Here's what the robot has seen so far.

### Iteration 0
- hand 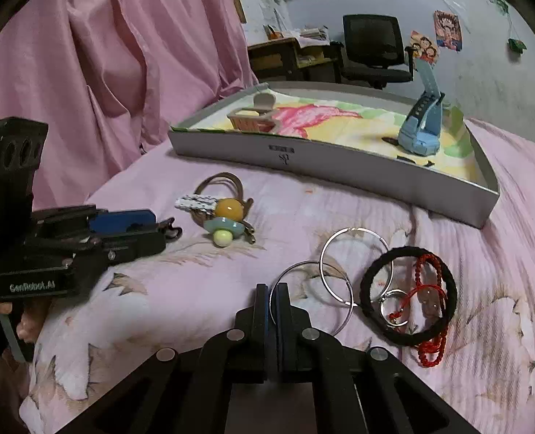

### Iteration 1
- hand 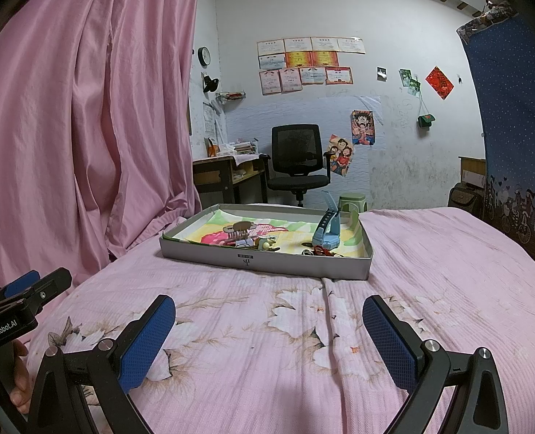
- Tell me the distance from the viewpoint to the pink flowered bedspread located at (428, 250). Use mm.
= 338
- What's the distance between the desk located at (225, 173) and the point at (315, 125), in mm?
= 1201
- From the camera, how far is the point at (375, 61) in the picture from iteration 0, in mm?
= 1292
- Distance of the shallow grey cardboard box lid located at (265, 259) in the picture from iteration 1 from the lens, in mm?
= 312
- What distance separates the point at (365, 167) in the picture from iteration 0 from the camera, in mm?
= 148
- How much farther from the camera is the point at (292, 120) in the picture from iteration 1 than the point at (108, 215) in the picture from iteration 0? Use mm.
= 1950
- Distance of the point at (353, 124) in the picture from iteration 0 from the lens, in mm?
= 258
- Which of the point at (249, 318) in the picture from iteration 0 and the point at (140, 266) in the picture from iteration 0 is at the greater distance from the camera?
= point at (140, 266) in the picture from iteration 0
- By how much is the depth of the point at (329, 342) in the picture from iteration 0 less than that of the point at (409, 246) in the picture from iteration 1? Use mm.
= 294
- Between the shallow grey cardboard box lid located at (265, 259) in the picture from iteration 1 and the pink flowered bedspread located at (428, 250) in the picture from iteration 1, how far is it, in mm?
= 308
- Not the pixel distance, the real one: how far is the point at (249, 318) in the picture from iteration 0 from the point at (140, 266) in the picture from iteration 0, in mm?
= 75
